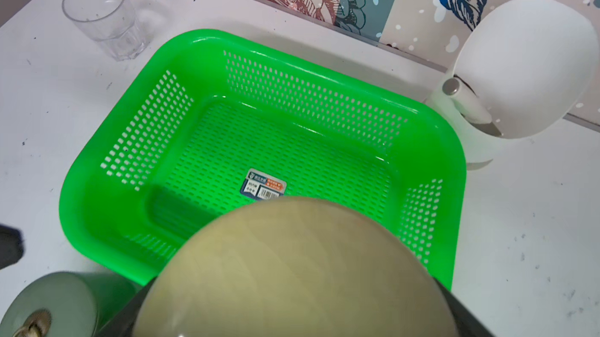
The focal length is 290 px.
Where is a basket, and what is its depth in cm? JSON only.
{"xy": [234, 125], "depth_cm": 42.2}
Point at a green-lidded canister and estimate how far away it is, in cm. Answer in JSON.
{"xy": [66, 304], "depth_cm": 24.8}
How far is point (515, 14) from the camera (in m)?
0.308
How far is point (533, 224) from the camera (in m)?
0.379
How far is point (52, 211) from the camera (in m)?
0.366
